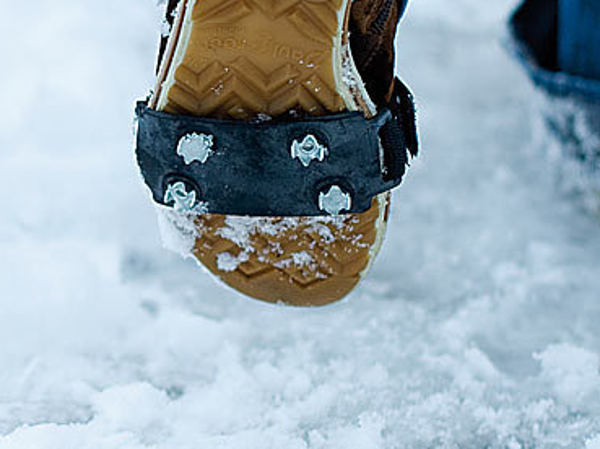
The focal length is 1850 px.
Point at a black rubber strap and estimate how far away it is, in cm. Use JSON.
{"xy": [275, 160], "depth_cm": 87.0}
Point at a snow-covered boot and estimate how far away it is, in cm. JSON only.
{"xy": [283, 49], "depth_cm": 84.9}
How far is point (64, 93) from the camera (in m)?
1.21
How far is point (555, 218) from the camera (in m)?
1.18
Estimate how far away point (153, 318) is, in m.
1.05
